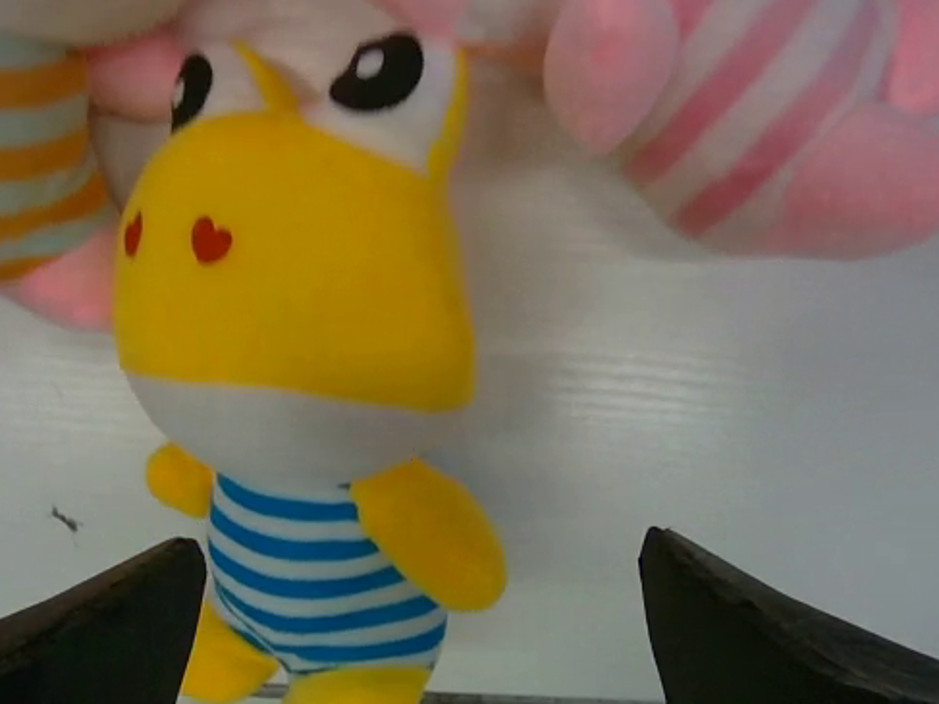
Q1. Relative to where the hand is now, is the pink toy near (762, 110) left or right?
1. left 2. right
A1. 2

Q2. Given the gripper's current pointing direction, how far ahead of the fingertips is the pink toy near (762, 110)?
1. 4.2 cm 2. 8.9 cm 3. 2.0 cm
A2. 2

